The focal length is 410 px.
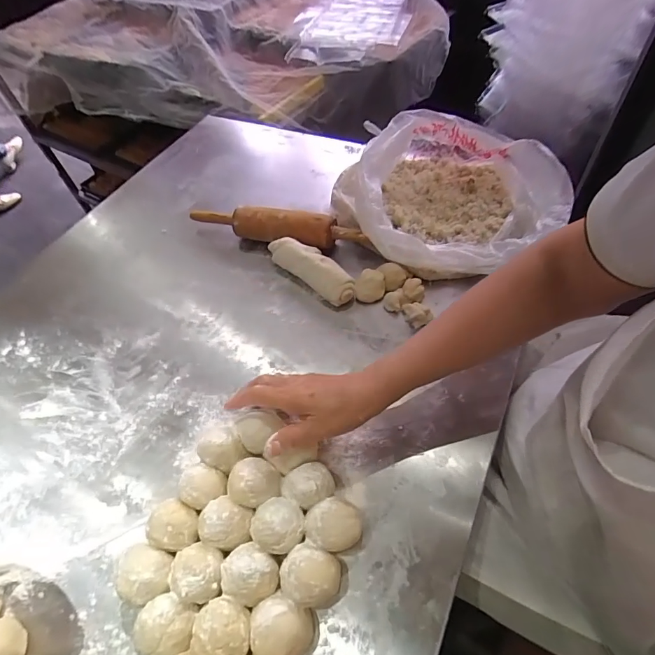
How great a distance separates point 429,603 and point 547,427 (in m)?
0.212

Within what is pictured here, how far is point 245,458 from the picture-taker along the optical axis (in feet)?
1.474

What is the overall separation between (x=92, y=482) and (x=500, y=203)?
0.691 m

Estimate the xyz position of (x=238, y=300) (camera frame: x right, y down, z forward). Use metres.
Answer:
(-0.138, -0.042, 0.632)

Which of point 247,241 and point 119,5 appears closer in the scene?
point 247,241

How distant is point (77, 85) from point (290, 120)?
747 millimetres

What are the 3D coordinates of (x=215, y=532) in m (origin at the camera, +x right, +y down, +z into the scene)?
(-0.106, 0.196, 0.389)

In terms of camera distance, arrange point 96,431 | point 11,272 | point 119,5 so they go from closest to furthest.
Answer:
point 96,431, point 119,5, point 11,272

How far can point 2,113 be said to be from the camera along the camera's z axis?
1634 millimetres

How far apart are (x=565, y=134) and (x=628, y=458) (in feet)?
3.289

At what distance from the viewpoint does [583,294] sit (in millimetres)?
384

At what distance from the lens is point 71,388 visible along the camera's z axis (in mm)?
560

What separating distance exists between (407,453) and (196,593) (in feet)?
0.834

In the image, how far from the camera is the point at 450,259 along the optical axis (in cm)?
56.3

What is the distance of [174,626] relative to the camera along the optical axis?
13.81 inches

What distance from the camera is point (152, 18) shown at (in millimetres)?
1260

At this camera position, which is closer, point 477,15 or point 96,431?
point 96,431

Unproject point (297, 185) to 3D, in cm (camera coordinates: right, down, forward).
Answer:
(-5.9, -28.2, 81.2)

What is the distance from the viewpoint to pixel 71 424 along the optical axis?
52.6 centimetres

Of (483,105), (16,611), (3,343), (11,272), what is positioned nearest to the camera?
(16,611)

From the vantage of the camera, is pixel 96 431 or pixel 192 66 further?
pixel 192 66

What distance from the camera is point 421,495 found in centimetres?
44.1
